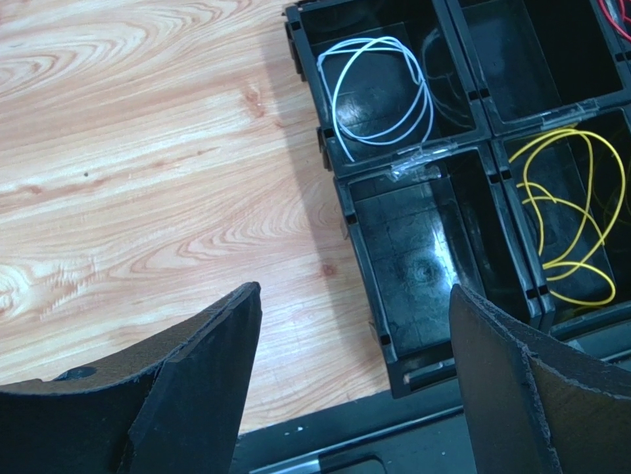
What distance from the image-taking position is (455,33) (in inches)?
12.38

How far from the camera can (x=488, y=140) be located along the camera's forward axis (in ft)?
1.00

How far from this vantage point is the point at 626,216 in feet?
1.10

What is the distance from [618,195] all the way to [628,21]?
189mm

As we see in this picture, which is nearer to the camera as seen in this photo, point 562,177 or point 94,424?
point 94,424

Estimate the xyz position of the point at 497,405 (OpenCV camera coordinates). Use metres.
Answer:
(0.041, 0.038, 0.092)

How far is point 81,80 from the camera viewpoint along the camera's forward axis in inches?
16.25

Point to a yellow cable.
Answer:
(572, 266)

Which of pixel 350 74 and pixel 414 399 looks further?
pixel 350 74

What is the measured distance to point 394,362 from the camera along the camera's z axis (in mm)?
299

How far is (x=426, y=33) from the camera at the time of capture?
35.6cm

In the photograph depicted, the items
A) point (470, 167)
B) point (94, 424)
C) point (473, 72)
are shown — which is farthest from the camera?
point (470, 167)

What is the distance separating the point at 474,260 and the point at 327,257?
132 mm

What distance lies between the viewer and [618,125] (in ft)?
1.02

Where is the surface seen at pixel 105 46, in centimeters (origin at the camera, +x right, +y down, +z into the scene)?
(-19.4, -17.7, 41.5)

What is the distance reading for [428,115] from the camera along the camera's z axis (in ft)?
1.27

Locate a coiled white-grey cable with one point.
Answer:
(374, 42)

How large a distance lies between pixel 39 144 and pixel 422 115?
0.35 meters

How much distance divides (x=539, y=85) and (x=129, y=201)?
0.39m
